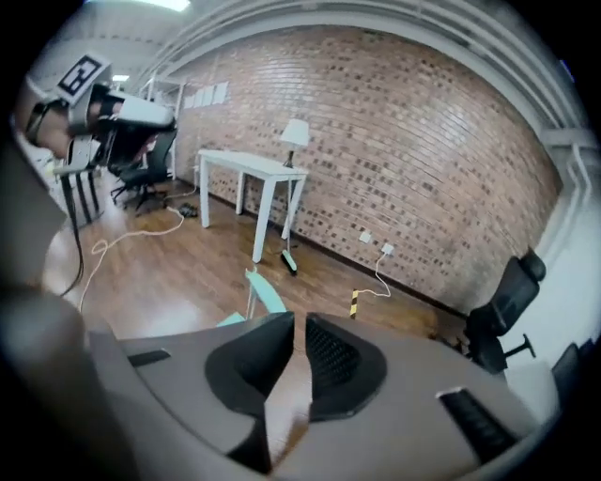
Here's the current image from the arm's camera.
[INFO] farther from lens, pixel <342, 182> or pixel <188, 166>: Pixel <188, 166>.
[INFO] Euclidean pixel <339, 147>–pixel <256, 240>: 1.009 m.
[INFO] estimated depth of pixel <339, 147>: 1.025 m.
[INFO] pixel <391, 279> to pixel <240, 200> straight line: 1.882 m.
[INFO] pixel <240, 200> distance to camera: 1.566 m.
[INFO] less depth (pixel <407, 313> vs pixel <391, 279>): Pixel <407, 313>.
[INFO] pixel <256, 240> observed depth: 1.023 m.
